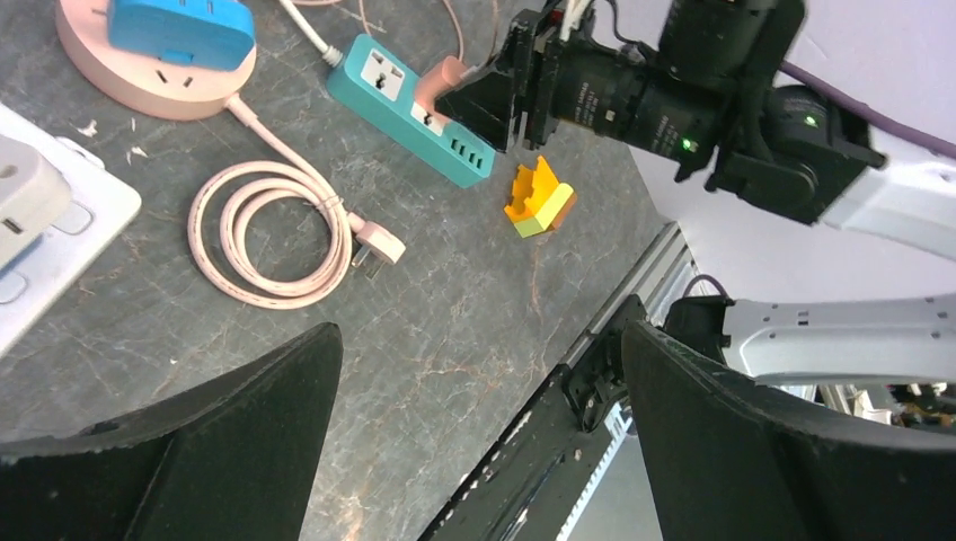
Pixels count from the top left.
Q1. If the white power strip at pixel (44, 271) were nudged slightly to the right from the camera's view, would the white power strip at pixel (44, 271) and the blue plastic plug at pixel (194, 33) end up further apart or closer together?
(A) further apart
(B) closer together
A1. (B)

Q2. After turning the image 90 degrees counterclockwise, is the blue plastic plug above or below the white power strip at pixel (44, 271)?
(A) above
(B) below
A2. (A)

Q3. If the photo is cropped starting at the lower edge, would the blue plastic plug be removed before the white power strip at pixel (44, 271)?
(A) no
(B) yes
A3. (A)

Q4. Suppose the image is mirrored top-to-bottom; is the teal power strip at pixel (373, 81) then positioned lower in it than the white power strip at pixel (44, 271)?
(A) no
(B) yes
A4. (B)

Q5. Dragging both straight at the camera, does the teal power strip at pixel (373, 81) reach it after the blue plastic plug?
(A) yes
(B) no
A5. (A)

